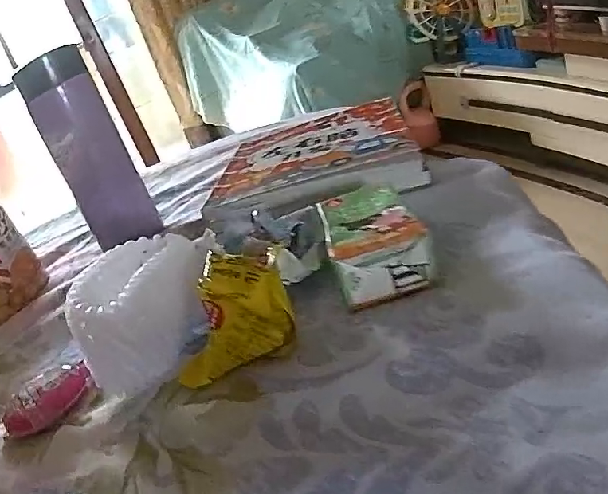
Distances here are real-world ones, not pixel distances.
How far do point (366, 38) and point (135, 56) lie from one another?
48.17 inches

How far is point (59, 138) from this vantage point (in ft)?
1.218

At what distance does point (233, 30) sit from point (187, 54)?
0.307 m

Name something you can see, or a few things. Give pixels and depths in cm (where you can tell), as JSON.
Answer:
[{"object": "crumpled wrapper", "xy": [269, 230], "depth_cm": 28.6}, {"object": "purple flask", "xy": [86, 150], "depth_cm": 38.1}, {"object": "white foam net sleeve", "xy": [138, 314]}, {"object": "yellow snack bag", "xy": [245, 318], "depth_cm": 21.4}, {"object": "pink wrapper", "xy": [50, 397], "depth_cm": 23.4}, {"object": "green carton", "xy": [377, 242], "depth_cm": 23.1}]

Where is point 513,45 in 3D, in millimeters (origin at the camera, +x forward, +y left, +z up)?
(1366, -651, 667)

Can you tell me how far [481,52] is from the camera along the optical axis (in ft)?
4.896

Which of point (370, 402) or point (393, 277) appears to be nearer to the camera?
point (370, 402)

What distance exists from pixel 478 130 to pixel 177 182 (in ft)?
4.361

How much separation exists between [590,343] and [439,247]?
10.4 centimetres

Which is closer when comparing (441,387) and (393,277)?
(441,387)

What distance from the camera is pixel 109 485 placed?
181 mm

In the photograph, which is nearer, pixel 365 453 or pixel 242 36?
pixel 365 453

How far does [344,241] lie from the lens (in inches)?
9.56

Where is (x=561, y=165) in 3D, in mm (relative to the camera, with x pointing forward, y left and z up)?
(1345, -771, 288)

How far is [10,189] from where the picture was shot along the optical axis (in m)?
2.999

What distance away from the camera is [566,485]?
122mm

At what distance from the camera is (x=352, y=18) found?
5.516 ft

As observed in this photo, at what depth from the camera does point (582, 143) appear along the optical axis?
1.228 m
